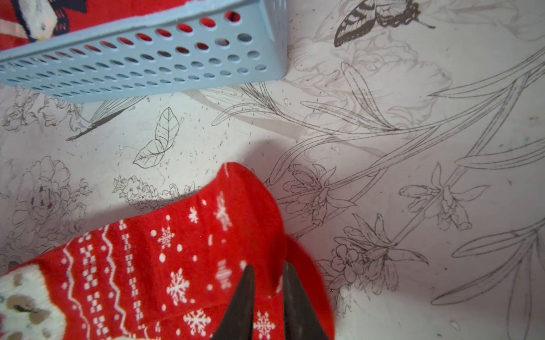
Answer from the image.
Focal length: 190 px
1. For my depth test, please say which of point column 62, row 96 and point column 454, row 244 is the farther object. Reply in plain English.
Point column 62, row 96 is farther.
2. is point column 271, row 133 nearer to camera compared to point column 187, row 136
yep
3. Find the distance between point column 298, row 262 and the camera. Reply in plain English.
Depth: 0.135 m.
